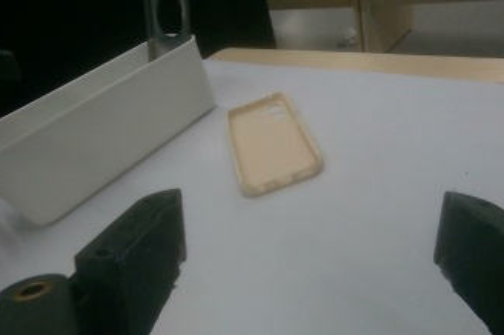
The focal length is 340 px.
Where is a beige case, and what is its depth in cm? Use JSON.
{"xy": [275, 155], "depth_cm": 34.7}
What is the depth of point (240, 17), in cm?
137.6
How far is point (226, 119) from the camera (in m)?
0.42
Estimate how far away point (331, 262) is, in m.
0.24
